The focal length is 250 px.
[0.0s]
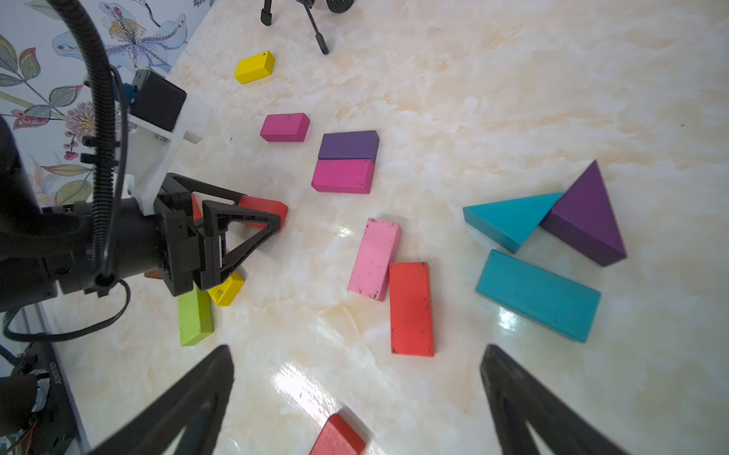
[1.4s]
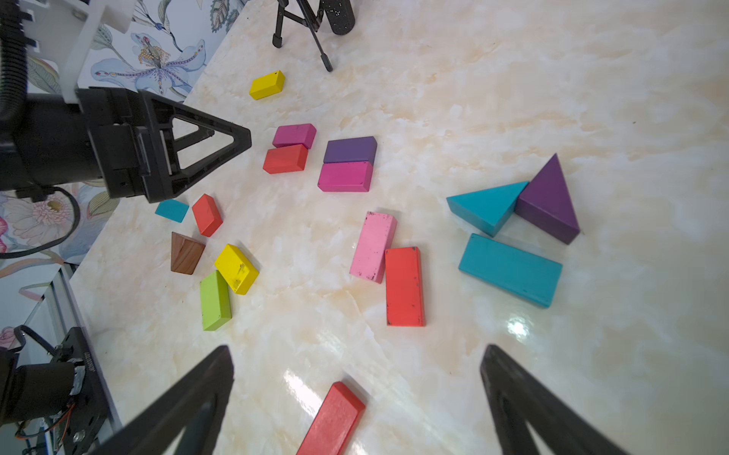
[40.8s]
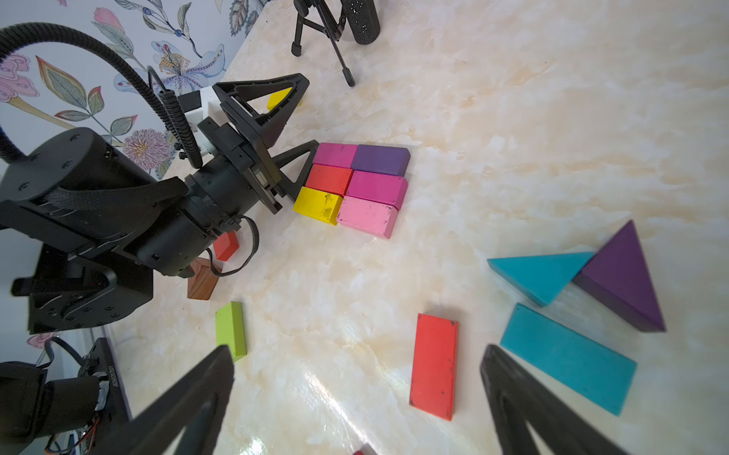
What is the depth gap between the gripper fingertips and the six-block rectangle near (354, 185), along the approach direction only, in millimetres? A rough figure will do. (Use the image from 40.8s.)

Around 200 millimetres to go.

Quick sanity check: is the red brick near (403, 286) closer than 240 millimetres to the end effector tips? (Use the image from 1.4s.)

yes

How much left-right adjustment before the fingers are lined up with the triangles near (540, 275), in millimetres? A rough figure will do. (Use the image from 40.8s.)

I'd say 116 millimetres right.

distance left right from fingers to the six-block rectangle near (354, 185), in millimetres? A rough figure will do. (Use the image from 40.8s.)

Roughly 4 millimetres left for the six-block rectangle near (354, 185).

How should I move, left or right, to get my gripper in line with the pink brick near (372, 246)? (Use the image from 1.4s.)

Easy: right.

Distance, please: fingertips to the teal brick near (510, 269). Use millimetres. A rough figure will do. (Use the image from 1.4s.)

Distance is 145 millimetres.

